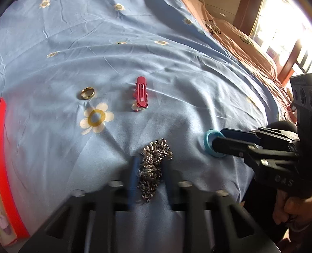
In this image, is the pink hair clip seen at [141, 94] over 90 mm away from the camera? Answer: Yes.
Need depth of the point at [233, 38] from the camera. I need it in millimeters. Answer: Depth: 685 mm.
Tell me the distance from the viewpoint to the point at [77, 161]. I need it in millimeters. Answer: Somewhere near 106 mm.
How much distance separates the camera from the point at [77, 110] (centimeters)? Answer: It's 14.5 cm away.
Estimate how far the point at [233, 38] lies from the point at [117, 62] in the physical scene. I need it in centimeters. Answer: I'd say 106.4 cm.
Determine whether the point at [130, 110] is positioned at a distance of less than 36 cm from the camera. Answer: Yes.
